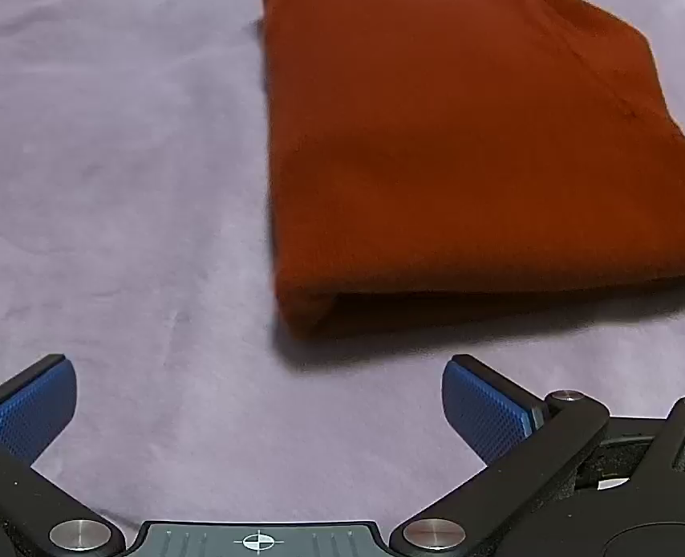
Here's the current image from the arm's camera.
Prompt: Is the camera closer to the surface at (1,141) than to the surface at (109,396)?
Response: No

Prompt: What is the Euclidean distance between the surface at (593,451) and the surface at (226,477)?
Response: Roughly 6.6 in

Prompt: How far off is the surface at (593,451) from whoever took this picture?
Response: Roughly 3.6 in

Prompt: What's the camera depth reading for the surface at (92,66)?
Response: Roughly 14.6 in

Prompt: Depth-wise, the surface at (495,232) or the surface at (509,38): which comes first?
Response: The surface at (495,232)

Prompt: Give me the range from the camera to the surface at (226,477).
Response: Roughly 8.9 in

Prompt: Measure the surface at (495,232) to the surface at (92,66), straight line.
Response: Roughly 11.6 in

